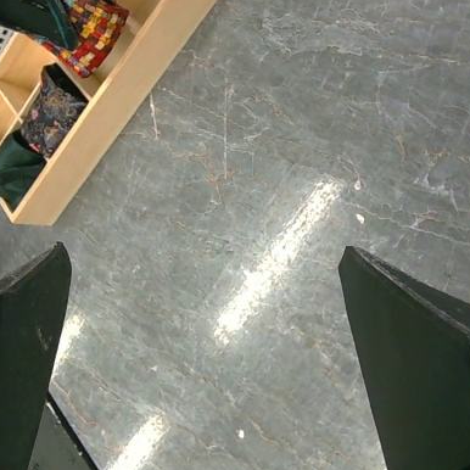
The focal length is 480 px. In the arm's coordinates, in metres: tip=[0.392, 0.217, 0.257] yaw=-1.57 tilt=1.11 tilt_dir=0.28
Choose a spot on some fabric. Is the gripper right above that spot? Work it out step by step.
Fabric: at (59, 106)
Spot straight below the gripper: (366, 266)
Offset right in the image ≈ -0.263 m
Offset up in the image ≈ 0.154 m
Image right, in the arm's axes = (cos(yaw), sin(yaw)) = (cos(-1.57), sin(-1.57)) = (0.001, -1.000)
Image up, in the arm's axes = (-sin(yaw), cos(yaw)) = (1.000, 0.001)
Move = offset right × image right + offset up × image up = -0.263 × (0.001, -1.000) + 0.154 × (1.000, 0.001) = (0.154, 0.263) m
New position = tip + move = (0.392, 0.217) + (0.154, 0.263) = (0.546, 0.480) m
Length of the move = √(0.154² + 0.263²) = 0.305 m
Lined up (within 0.02 m)? 0.305 ≥ 0.02, so no
